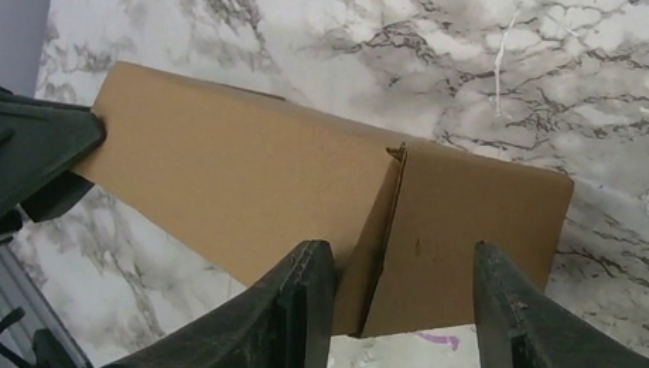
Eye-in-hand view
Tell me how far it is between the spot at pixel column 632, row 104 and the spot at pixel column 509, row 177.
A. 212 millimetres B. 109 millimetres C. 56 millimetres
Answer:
C
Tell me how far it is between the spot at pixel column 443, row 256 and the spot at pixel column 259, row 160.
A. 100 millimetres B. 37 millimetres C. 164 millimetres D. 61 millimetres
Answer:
D
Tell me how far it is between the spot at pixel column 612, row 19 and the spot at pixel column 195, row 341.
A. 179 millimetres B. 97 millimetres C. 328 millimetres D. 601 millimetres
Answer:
A
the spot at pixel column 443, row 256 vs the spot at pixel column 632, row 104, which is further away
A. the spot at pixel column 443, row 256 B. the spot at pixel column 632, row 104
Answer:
B
